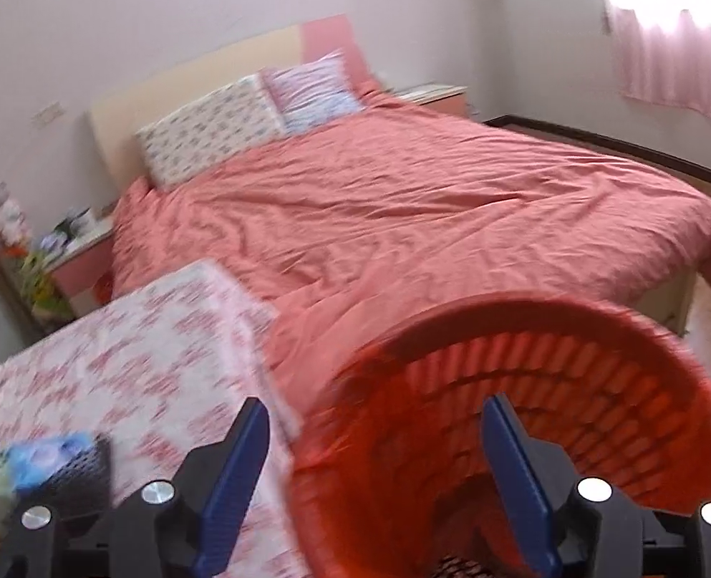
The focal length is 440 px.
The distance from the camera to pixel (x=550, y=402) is 1.2 ft.
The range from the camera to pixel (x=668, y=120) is 5.9 ft.
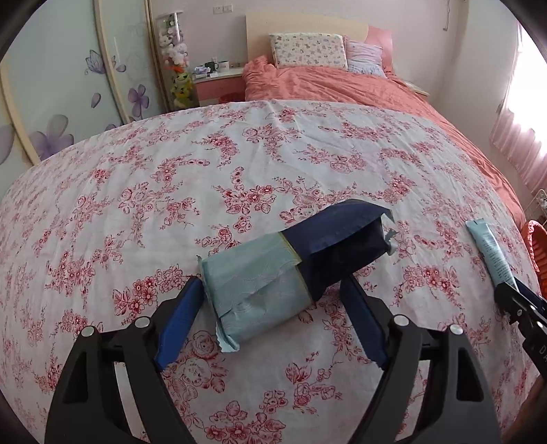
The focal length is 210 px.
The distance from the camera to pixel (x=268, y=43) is 4.5 ft.
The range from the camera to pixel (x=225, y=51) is 4.9 ft.
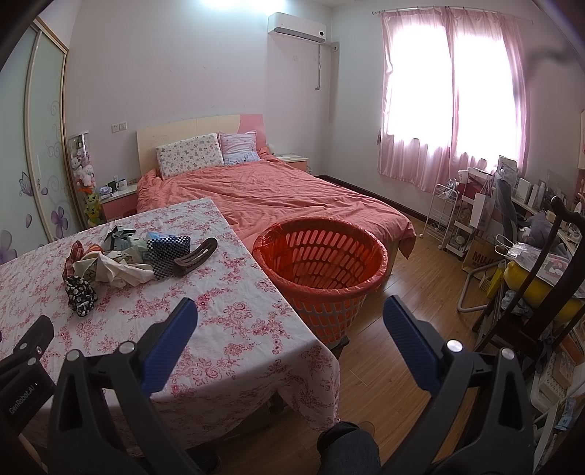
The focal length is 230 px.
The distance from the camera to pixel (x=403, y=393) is 2.4 ft.
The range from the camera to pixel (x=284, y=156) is 8.9 ft.
